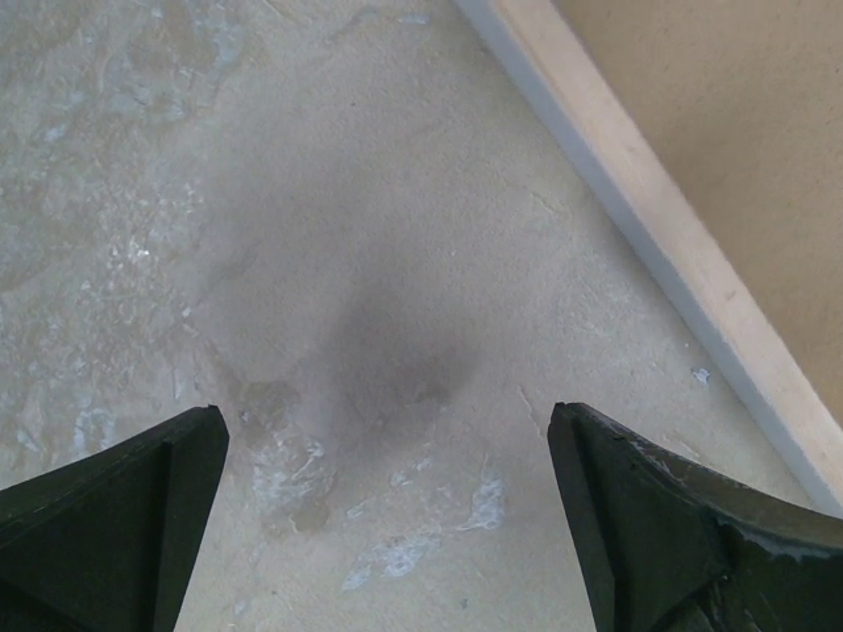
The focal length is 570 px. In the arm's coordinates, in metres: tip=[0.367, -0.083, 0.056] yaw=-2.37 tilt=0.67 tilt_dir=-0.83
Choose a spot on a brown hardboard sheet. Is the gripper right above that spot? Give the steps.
Brown hardboard sheet: at (796, 99)
Where the gripper would land: (392, 377)
Gap right in the image ≈ 0.130 m
Gap up in the image ≈ 0.090 m
Image right, in the arm's axes = (cos(yaw), sin(yaw)) = (cos(-2.37), sin(-2.37)) = (-0.717, -0.697)
Image up, in the arm's axes = (-sin(yaw), cos(yaw)) = (0.697, -0.717)
Move = gap right * image right + gap up * image up = 0.130 * (-0.717, -0.697) + 0.090 * (0.697, -0.717) = (-0.030, -0.155) m
Target = tip + move = (0.367, -0.083) + (-0.030, -0.155) = (0.337, -0.238) m
Length of the move = sqrt((-0.030)^2 + (-0.155)^2) = 0.158 m
Lined up (within 0.02 m)? 0.158 >= 0.02, so no
